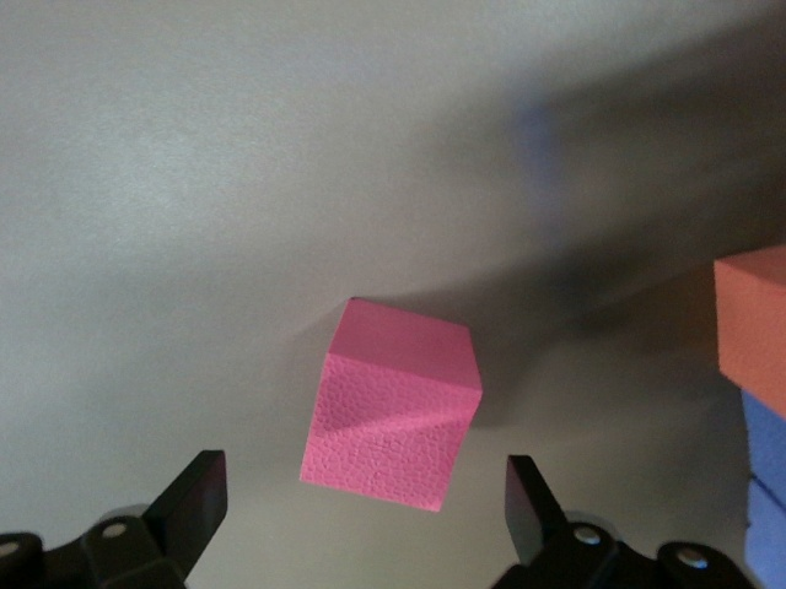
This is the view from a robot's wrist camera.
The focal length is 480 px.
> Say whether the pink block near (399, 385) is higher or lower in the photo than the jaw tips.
higher
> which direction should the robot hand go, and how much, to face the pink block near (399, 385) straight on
1.1 centimeters right; 2.9 centimeters up
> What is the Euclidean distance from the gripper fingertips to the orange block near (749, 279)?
17.3 centimeters
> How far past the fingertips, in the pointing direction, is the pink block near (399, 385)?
1.5 centimeters
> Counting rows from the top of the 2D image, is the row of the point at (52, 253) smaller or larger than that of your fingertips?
smaller
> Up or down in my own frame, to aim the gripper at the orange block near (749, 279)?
up
